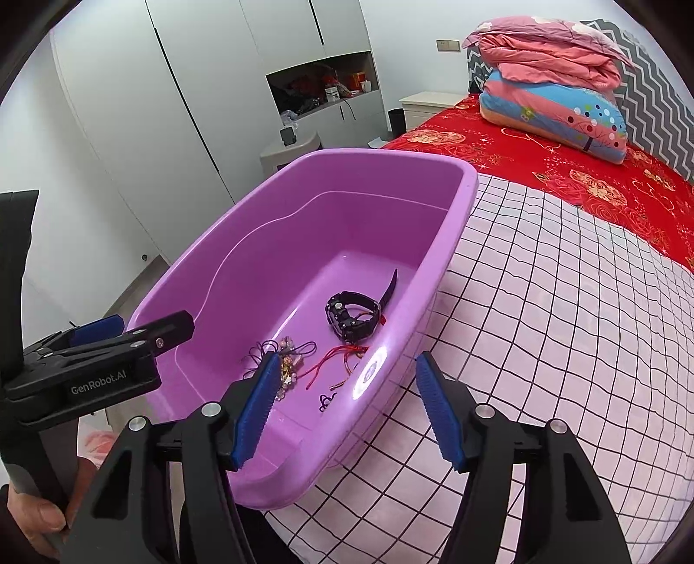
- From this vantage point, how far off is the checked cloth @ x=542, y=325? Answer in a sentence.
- The checked cloth @ x=542, y=325 has a depth from the camera of 302 mm.
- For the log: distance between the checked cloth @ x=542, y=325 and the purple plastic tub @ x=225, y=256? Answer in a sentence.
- From the checked cloth @ x=542, y=325 to the purple plastic tub @ x=225, y=256 it is 431 mm.
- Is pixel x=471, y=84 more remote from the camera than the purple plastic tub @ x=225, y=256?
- Yes.
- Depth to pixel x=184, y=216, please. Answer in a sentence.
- From the viewpoint of this photo, pixel x=184, y=216 is 1211 mm away.
